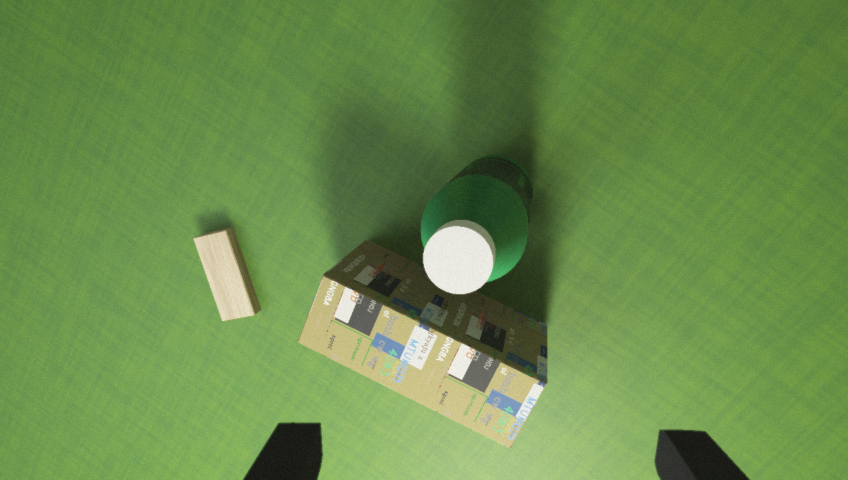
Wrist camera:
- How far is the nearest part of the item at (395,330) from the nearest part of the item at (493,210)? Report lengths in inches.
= 1.8
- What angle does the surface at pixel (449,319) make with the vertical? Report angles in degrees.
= 0
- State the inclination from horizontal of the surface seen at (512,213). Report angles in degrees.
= 67
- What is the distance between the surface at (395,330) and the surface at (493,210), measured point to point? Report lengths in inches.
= 4.6
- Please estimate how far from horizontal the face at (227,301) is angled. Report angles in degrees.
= 0
